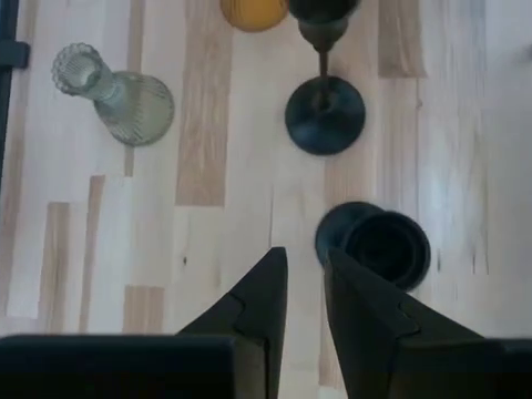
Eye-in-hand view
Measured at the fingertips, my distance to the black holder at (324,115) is 19.6 cm.
